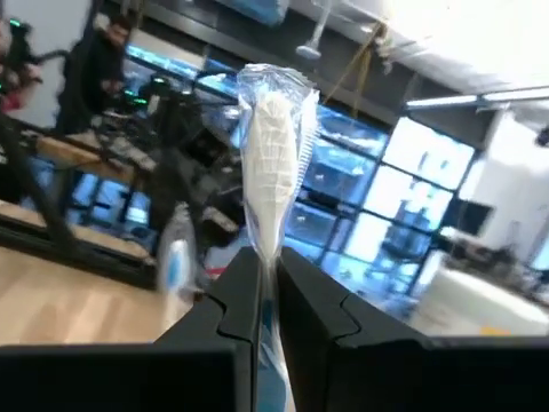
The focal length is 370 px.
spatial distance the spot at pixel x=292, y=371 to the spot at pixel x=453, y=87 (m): 5.10
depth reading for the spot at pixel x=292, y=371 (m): 0.09
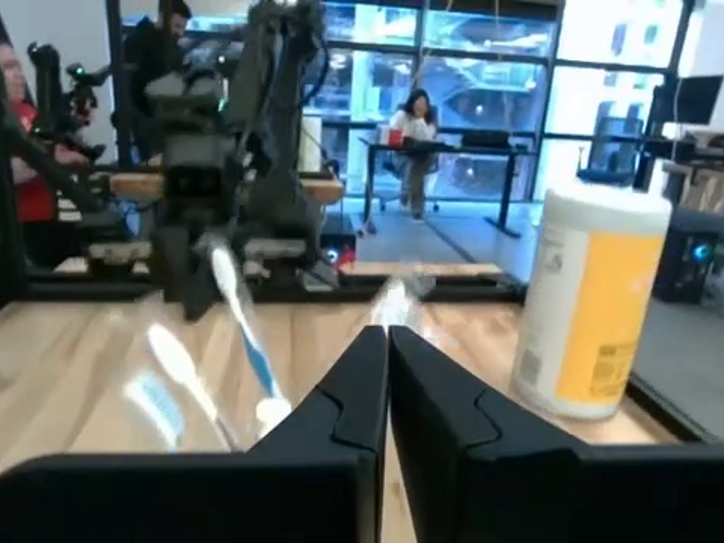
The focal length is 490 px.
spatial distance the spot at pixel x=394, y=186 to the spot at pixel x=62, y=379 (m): 4.08
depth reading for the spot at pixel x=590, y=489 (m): 0.04
